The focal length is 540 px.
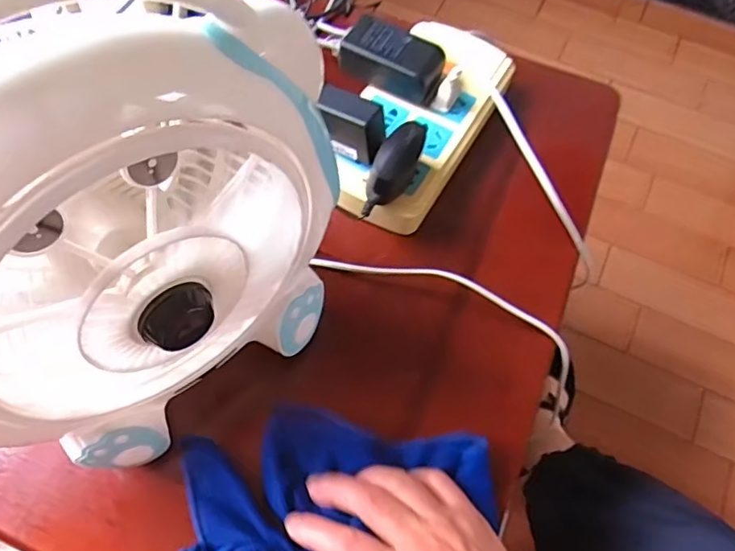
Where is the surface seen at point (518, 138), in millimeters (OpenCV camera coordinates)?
(113, -104, 431)

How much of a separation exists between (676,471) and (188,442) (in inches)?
32.99

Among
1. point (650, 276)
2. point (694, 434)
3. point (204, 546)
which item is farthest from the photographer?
point (650, 276)

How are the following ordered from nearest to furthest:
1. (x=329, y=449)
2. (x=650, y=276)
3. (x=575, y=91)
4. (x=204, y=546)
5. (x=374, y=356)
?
1. (x=204, y=546)
2. (x=329, y=449)
3. (x=374, y=356)
4. (x=575, y=91)
5. (x=650, y=276)

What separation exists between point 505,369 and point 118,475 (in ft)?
0.95

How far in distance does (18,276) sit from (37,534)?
0.17 meters

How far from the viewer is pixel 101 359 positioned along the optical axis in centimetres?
25.6

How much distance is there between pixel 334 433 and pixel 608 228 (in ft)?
3.15

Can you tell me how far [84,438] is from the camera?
31.5 centimetres

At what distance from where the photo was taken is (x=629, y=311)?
3.260 feet

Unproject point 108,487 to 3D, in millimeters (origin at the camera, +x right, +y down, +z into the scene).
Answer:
(-179, 146, 358)

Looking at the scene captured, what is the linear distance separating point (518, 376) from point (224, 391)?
228 mm

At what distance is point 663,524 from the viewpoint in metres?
0.49

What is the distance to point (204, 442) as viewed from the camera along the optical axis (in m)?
0.36

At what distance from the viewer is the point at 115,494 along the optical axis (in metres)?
0.36

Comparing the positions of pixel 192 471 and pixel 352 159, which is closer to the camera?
pixel 192 471

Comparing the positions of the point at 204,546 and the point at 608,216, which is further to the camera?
the point at 608,216

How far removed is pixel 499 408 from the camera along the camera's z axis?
0.41 meters

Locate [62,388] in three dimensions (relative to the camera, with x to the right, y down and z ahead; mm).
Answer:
(-160, 59, 272)

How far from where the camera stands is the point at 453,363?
0.43m

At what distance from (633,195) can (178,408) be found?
101.5 cm

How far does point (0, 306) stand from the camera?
12.54 inches

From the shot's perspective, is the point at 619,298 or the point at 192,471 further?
the point at 619,298
